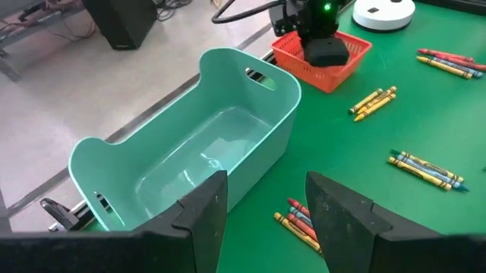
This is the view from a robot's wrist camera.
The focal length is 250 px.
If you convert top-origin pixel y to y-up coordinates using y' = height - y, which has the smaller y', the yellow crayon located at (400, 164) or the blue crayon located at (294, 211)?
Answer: the blue crayon
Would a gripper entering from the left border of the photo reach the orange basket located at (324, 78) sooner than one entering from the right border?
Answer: no
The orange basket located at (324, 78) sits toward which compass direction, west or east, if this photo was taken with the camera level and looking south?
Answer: west
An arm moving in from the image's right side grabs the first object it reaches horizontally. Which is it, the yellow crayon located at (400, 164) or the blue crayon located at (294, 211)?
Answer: the yellow crayon
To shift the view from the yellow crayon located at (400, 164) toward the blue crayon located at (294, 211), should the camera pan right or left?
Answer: left
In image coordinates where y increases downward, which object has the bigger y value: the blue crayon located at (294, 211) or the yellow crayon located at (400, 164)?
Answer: the blue crayon
